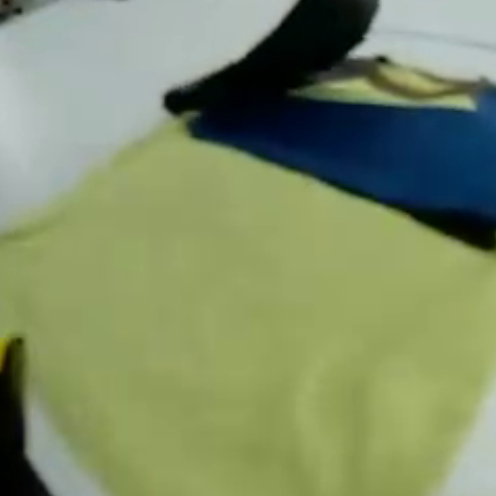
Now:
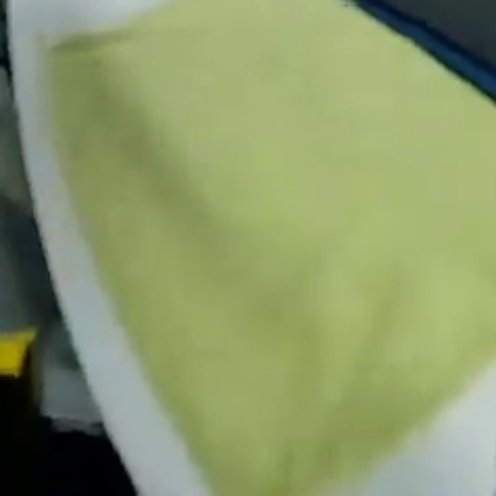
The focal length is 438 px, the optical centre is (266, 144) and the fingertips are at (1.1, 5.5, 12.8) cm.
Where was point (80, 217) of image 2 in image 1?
[48, 415]
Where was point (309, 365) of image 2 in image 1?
[302, 489]
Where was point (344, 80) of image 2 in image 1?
[254, 230]
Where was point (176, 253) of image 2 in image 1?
[147, 429]
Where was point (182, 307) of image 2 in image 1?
[169, 475]
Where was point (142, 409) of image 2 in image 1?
out of view
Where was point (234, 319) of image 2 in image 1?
[220, 472]
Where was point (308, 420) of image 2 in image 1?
out of view
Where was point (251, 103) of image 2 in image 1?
[175, 273]
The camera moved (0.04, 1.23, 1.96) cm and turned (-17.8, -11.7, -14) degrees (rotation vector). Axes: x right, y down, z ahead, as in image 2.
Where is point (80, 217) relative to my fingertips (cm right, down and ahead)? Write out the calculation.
Same point in image 1: (48, 415)
Lens distortion: too large to triangulate
Depth ≈ 22.3 cm
Right of the camera ≈ -10.2 cm
Down from the camera ≈ 4.0 cm
From the fingertips = (right, down, depth) - fingertips = (-10.2, 4.0, 22.3) - (1.1, 5.5, 12.8) = (-11.3, -1.5, 9.5) cm
Between the fingers? no
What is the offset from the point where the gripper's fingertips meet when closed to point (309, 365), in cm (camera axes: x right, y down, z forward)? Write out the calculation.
Same point in image 1: (302, 489)
Lens distortion: too large to triangulate
Depth ≈ 15.7 cm
Right of the camera ≈ 1.7 cm
Down from the camera ≈ 8.7 cm
From the fingertips = (right, down, depth) - fingertips = (1.7, 8.7, 15.7) - (1.1, 5.5, 12.8) = (0.6, 3.2, 2.9) cm
Between the fingers? no
